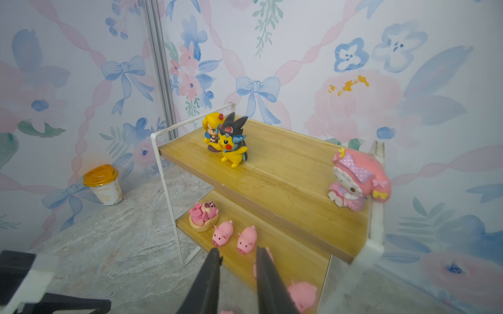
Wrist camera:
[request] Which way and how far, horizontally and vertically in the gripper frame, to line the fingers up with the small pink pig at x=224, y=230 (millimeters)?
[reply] Aligning the claw with the small pink pig at x=224, y=230 in the gripper's own frame takes 33 mm left and 178 mm down.
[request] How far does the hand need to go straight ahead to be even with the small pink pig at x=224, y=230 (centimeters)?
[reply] It's 17.8 cm.
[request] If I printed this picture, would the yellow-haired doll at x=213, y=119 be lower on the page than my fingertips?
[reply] No.
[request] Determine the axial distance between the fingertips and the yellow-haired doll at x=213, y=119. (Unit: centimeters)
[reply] Around 18.1 cm to go.
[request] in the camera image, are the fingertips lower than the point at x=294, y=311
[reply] No.
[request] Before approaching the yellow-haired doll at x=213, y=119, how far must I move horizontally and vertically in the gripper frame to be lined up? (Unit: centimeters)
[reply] To line the gripper up with the yellow-haired doll at x=213, y=119 in its own frame, it should move 4.0 cm left and 2.1 cm up.
